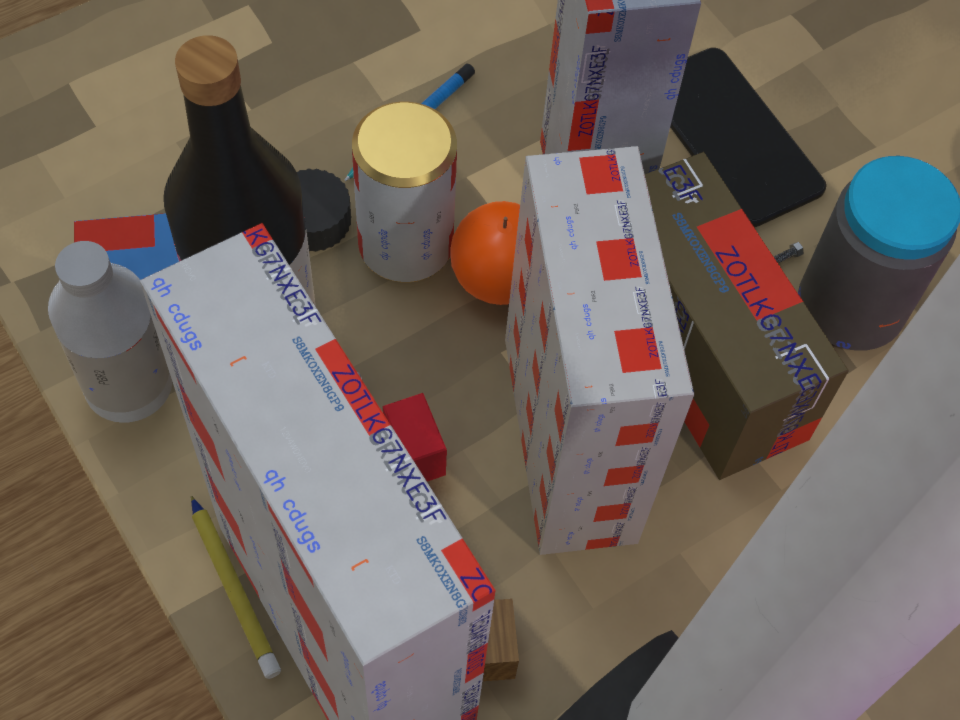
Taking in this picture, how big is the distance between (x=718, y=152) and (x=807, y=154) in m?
0.068

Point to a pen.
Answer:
(235, 591)

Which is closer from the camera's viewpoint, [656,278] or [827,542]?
[827,542]

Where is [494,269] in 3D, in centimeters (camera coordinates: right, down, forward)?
(0.9, -5.9, 94.5)

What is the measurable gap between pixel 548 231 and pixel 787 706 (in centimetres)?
31.2

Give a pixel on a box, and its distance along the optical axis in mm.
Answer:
(616, 75), 893 mm

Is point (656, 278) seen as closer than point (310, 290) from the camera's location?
Yes

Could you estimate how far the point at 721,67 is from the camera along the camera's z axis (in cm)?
108.9

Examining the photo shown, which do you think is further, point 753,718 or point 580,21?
point 580,21

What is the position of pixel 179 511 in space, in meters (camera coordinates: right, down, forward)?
(-0.189, 0.095, 0.916)

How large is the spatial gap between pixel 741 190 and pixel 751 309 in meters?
0.179

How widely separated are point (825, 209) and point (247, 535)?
507 millimetres

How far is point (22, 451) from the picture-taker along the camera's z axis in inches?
62.32

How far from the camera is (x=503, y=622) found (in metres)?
0.851

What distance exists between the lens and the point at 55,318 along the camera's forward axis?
0.852 metres

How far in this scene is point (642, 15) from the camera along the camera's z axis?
847 millimetres

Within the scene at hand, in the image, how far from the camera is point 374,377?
965 mm

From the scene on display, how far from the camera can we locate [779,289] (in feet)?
2.925

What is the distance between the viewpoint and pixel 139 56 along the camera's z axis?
1.084 metres
